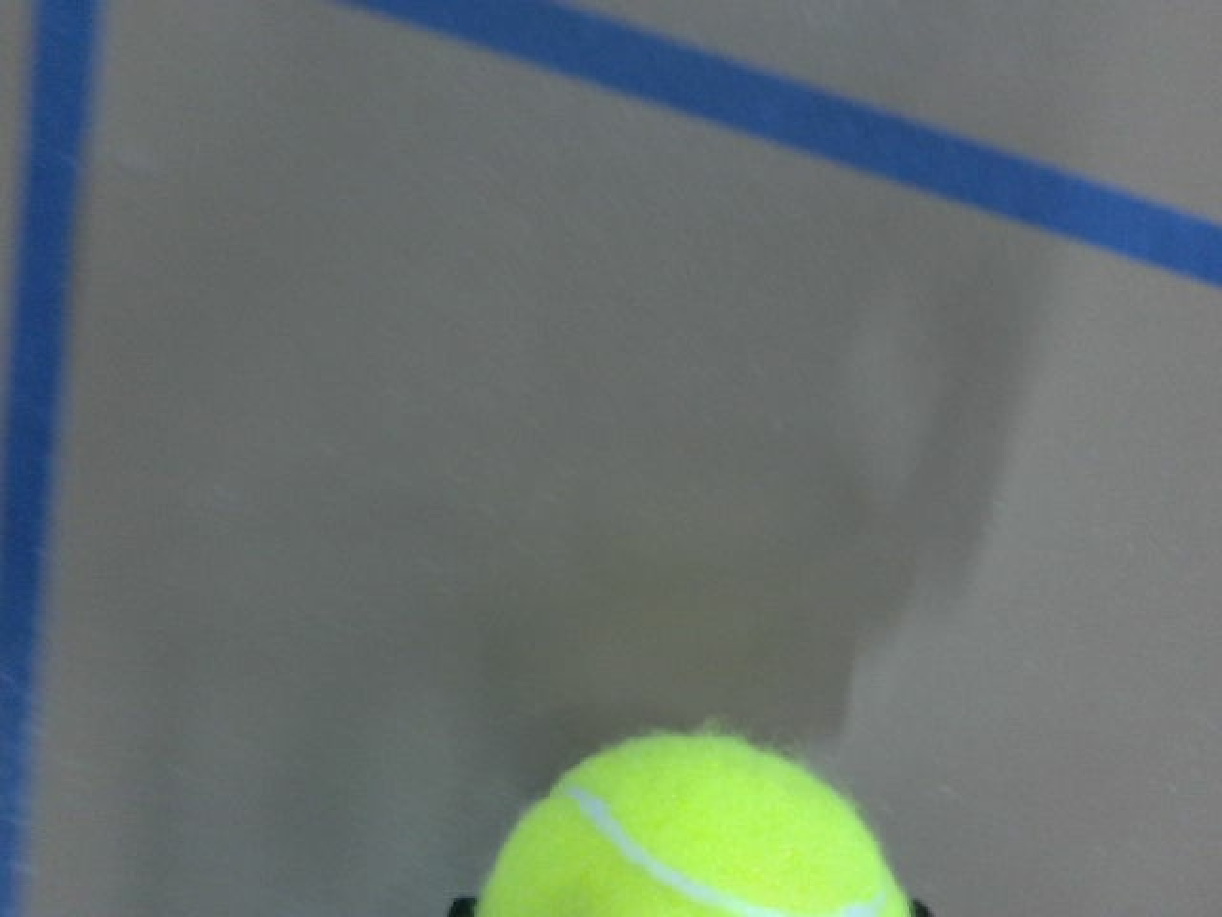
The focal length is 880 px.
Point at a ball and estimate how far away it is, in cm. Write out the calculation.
Pixel: (673, 822)
Edges: (518, 824), (863, 824)
Size in pixels = 863 − 518 = 345 px
True size ≈ 5.6 cm
Depth = focal length × true size / size in pixels = 880 × 5.6 / 345 = 14.3 cm
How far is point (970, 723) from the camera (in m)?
0.183
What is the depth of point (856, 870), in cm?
13.4
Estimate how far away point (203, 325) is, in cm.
15.0
